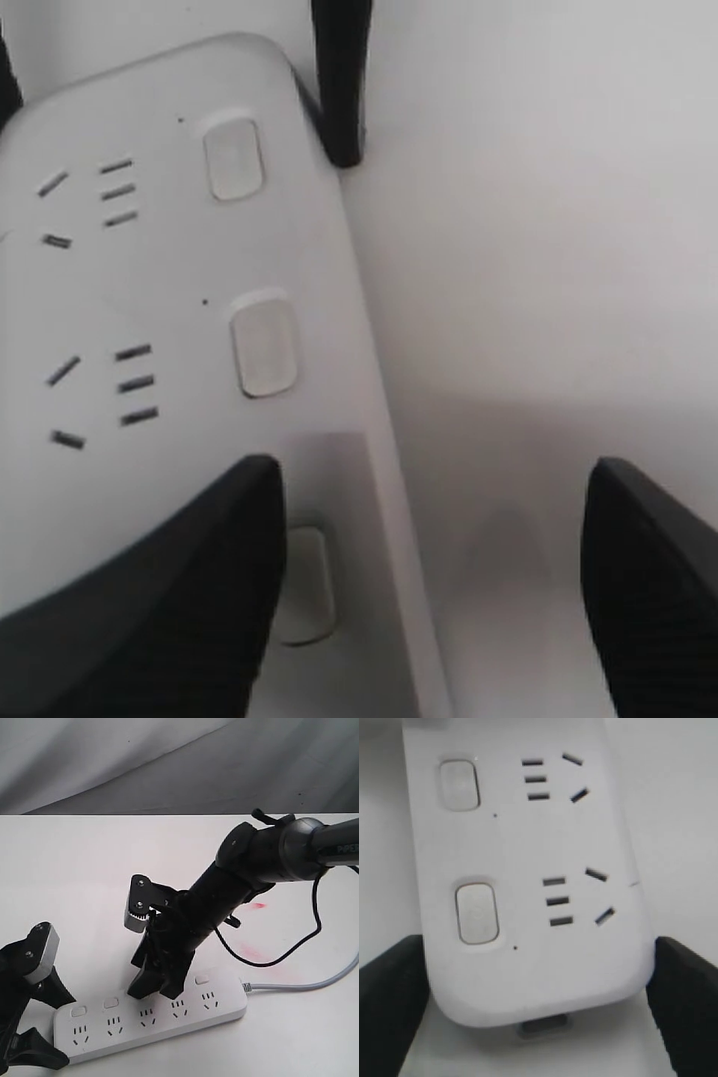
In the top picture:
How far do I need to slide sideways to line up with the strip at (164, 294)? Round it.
Just about 0.05 m to the left.

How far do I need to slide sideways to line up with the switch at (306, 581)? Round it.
Just about 0.02 m to the left.

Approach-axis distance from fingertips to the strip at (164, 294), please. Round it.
About 0.04 m, forward only.

